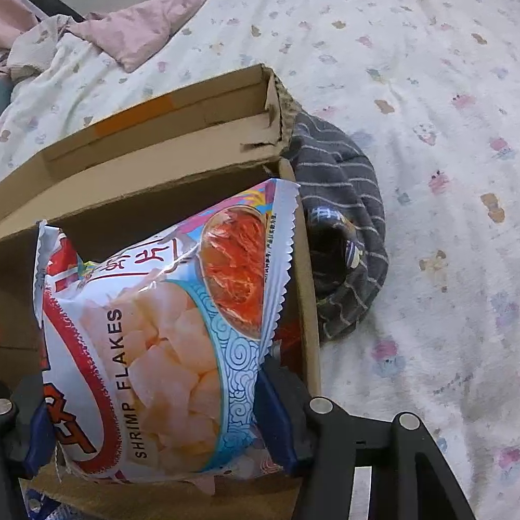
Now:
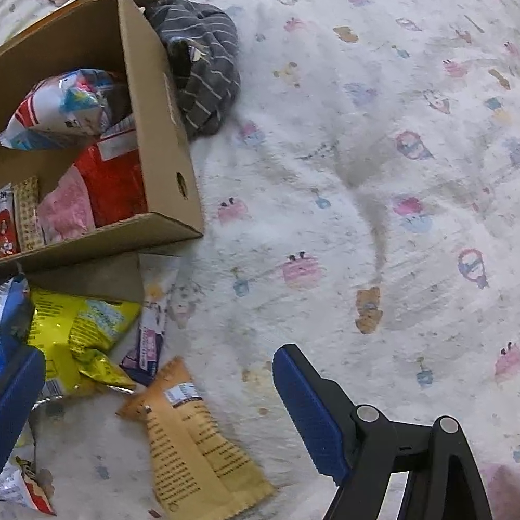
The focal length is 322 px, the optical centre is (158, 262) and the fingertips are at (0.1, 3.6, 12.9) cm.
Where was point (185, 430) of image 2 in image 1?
out of view
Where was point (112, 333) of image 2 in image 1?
out of view
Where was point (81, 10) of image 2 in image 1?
[220, 174]
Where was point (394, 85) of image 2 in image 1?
out of view
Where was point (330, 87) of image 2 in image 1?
[477, 299]
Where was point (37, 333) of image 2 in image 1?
out of view
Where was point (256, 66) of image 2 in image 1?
[398, 243]
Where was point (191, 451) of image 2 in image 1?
out of view
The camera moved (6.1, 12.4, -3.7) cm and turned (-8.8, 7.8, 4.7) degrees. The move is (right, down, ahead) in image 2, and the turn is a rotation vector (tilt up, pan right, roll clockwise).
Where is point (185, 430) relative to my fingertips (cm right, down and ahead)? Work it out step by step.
Same point in image 1: out of view, so can't triangulate
Estimated depth ~ 16.1 cm
Right of the camera ~ 1.5 cm
Down from the camera ~ 9.3 cm
Offset = (right, down, depth) - fingertips = (1.5, 9.3, 16.1) - (0.1, 3.6, 12.9) = (1.4, 5.7, 3.2) cm
Between the fingers? no
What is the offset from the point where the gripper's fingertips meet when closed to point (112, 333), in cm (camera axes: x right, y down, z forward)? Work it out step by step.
Same point in image 1: out of view, so can't triangulate
Estimated depth ~ 20.8 cm
Right of the camera = (x - centre x) * depth / focal length = (112 - 158) * 20.8 / 322 = -3.0 cm
Down from the camera = (y - centre y) * depth / focal length = (333 - 262) * 20.8 / 322 = 4.6 cm
Offset = (right, down, depth) - fingertips = (-3.0, 4.6, 20.8) - (0.1, 3.6, 12.9) = (-3.1, 1.0, 7.9) cm
Between the fingers? no
